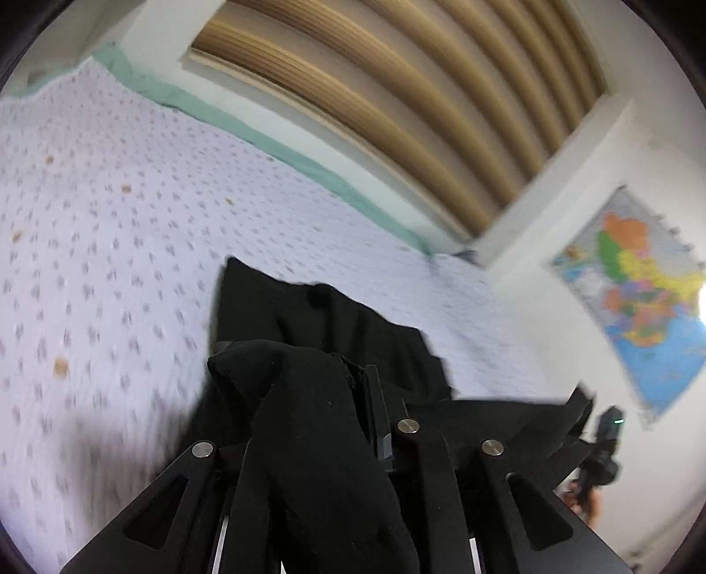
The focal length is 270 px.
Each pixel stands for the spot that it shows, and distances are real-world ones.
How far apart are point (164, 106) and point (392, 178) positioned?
0.82m

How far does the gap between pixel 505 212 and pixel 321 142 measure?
0.87 m

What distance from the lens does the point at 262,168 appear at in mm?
645

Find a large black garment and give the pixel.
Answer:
(336,318)

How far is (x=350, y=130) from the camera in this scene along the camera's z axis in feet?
2.48

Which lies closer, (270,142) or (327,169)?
(270,142)

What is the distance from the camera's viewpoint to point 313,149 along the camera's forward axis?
808 millimetres

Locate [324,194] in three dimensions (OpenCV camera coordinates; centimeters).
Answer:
(-7.2, -33.4, 79.7)

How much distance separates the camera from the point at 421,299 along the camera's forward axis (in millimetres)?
817

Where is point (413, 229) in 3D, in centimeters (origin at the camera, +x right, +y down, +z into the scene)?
(27.4, -30.3, 109.2)

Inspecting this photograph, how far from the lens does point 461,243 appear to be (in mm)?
1178

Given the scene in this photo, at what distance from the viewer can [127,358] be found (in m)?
0.20

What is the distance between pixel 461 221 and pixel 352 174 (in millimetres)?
515

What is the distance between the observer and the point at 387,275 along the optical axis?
76.2 cm

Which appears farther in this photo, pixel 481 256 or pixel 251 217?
pixel 481 256

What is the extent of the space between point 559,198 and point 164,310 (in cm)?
137.7

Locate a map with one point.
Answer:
(640, 287)

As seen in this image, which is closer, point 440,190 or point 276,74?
point 276,74

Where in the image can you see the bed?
(110, 221)

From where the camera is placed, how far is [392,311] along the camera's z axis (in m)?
0.65
